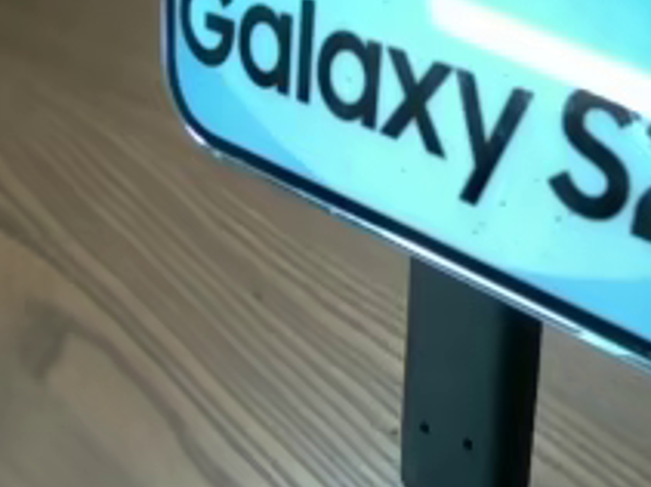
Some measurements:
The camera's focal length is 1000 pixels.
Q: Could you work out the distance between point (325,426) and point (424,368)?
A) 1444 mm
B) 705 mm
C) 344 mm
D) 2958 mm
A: C) 344 mm
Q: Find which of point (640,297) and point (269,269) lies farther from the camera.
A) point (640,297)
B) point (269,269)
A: B) point (269,269)
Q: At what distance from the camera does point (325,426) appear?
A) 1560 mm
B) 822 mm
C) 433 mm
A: C) 433 mm
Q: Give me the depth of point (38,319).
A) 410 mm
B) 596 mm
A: B) 596 mm
